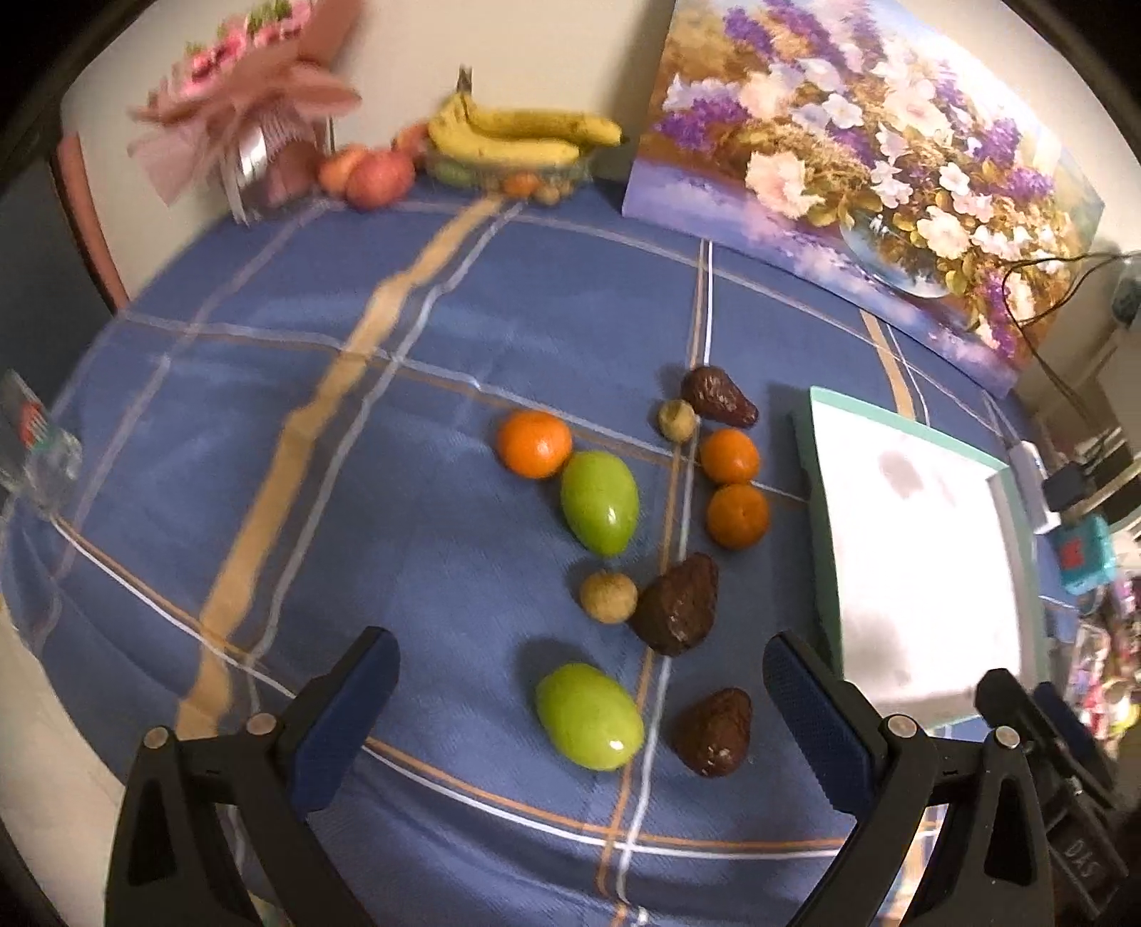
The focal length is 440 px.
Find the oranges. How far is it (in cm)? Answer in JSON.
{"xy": [535, 443], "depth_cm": 21.2}
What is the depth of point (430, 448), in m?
0.230
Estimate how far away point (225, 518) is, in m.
0.191
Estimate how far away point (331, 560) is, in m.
0.194
